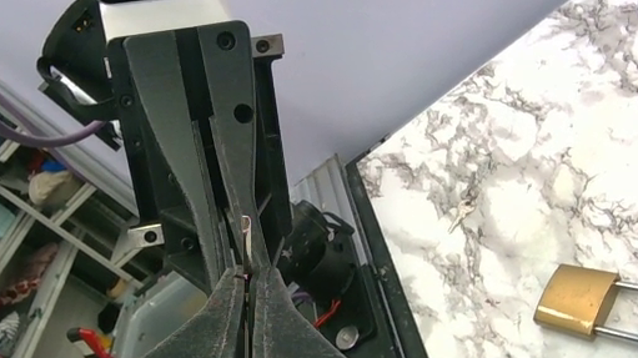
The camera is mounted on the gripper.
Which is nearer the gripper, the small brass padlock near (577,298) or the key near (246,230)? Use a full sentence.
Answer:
Of the key near (246,230) and the small brass padlock near (577,298), the one closer to the gripper's fingertips is the key.
